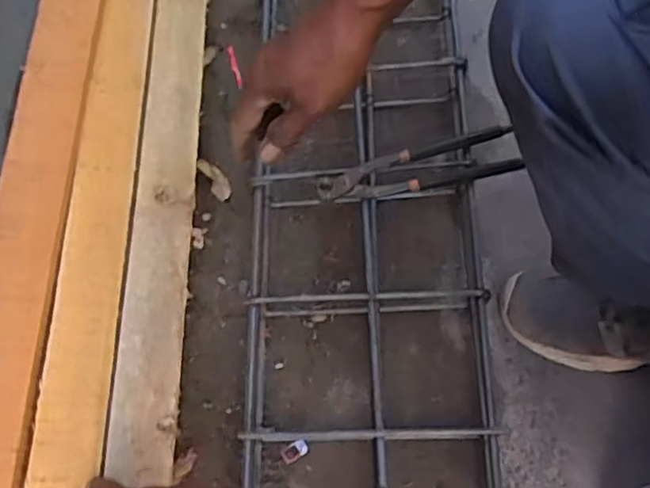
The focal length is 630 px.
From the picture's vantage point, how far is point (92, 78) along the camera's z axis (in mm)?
641

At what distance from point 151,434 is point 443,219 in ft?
1.298

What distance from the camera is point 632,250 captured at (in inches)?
18.80

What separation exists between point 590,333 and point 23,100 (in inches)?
23.37

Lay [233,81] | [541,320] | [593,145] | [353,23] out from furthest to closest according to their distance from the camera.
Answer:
1. [233,81]
2. [541,320]
3. [353,23]
4. [593,145]

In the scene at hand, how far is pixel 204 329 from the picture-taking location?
2.268 ft

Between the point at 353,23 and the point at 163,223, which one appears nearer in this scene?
the point at 353,23

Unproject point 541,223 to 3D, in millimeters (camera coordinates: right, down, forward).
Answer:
(251, -24, 735)

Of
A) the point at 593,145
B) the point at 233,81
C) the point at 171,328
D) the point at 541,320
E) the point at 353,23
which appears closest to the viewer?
the point at 593,145

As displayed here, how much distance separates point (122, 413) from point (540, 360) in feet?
1.402

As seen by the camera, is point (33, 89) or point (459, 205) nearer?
point (33, 89)

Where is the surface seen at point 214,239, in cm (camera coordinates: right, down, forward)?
(-12.7, -0.5, 72.8)

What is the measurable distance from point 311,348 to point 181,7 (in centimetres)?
40.9

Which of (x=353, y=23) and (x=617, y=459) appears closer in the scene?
(x=353, y=23)

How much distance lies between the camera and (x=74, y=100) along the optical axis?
609 millimetres

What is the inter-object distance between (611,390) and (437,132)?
0.364 m

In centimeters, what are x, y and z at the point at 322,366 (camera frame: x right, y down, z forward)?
(-0.3, 13.1, 67.9)

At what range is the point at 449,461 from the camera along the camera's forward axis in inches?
24.92

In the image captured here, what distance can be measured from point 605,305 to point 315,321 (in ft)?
0.977

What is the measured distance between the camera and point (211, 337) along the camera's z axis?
68.9 cm

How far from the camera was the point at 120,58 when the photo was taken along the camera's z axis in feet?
2.159

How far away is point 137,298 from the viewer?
567mm

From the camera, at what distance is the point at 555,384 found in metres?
0.670
